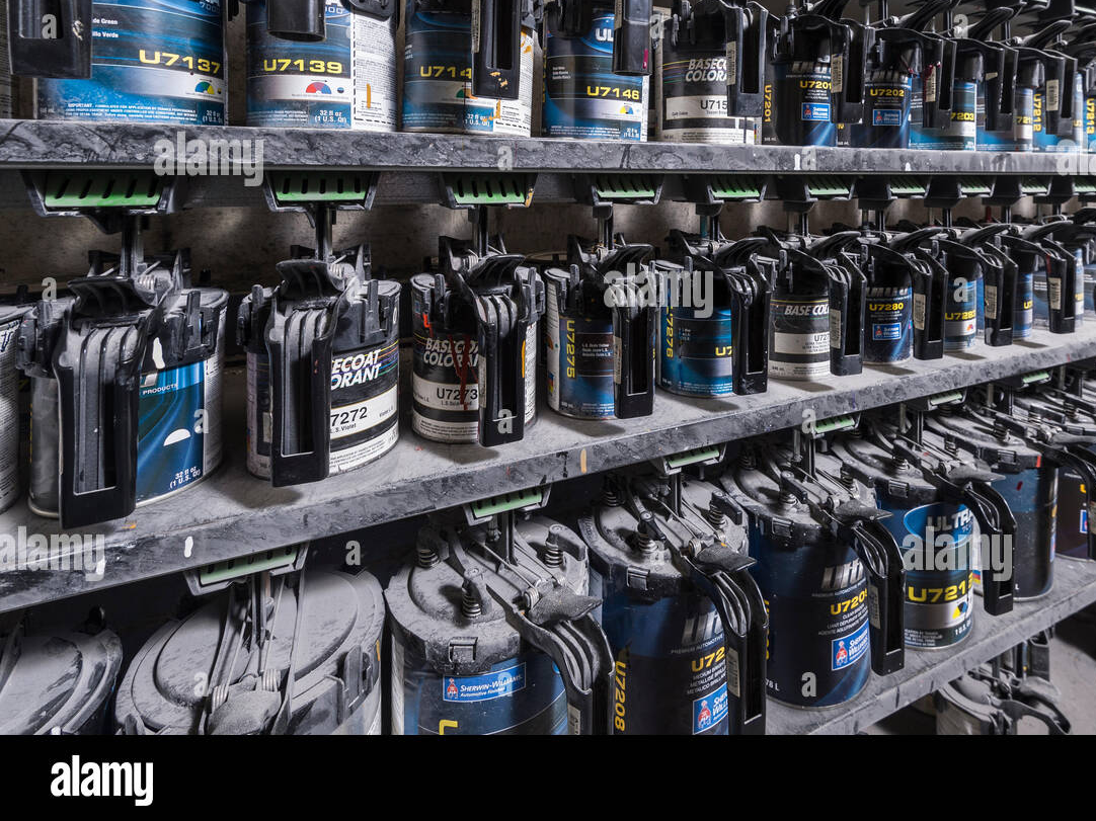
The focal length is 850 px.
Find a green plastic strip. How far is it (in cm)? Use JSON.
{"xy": [101, 190], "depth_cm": 46.8}
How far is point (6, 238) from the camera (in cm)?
64.7
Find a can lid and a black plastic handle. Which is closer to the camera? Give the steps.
Can lid: pixel (315, 673), depth: about 52.2 cm
Black plastic handle: pixel (99, 416), depth: about 42.7 cm
Depths: 42.7 < 52.2
Closer to the camera: black plastic handle
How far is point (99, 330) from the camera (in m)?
0.436
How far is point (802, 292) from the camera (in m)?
0.730
